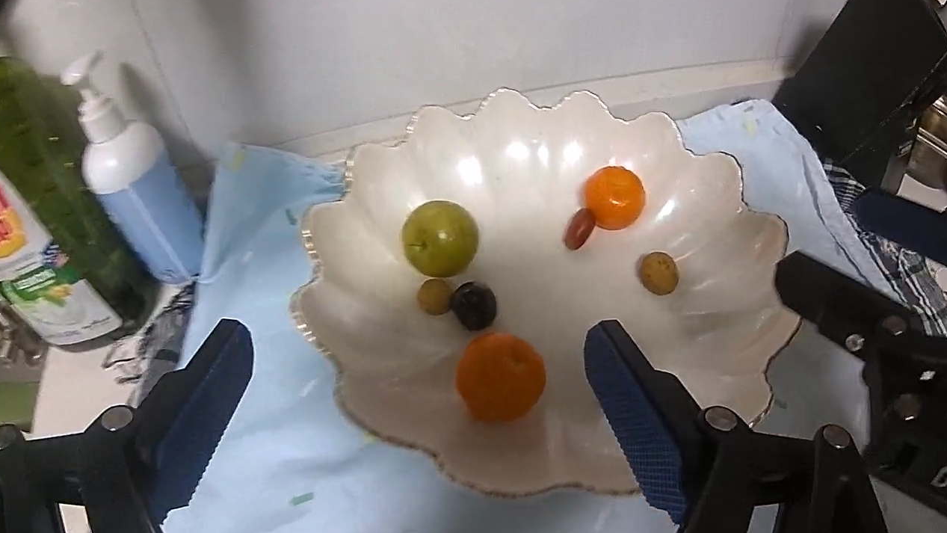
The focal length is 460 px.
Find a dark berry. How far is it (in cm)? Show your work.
Pixel: (474, 305)
Opposite edges: (459, 322), (490, 290)
Apparent span = sqrt((490 - 459)^2 + (322 - 290)^2) = 45 px
True span ≈ 2.5 cm
Depth = focal length * true span / apparent span = 460 * 2.5 / 45 = 25.6 cm
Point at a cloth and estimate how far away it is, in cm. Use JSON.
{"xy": [305, 529], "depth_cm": 18.4}
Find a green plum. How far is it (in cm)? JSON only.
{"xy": [439, 238], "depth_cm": 27.0}
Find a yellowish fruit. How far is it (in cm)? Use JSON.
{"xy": [658, 273], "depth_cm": 25.1}
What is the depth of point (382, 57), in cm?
31.2
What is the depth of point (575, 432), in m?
0.200
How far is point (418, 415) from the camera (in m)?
0.198
